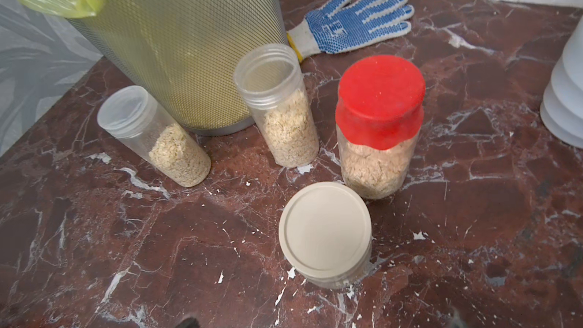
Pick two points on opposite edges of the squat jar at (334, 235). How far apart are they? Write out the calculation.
Physical size: about 7.7 cm
Opposite edges: (278, 235), (372, 235)
Size in pixels = 372 - 278 = 94 px
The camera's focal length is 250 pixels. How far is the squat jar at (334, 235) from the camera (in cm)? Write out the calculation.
Distance = focal length * physical size / size in pixels = 250 * 7.7 / 94 = 20.5 cm
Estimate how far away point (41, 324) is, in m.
0.297
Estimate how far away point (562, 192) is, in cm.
25.9
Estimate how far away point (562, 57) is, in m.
0.248
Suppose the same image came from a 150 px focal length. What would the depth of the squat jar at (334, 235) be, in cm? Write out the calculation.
Distance = focal length * physical size / size in pixels = 150 * 7.7 / 94 = 12.3 cm
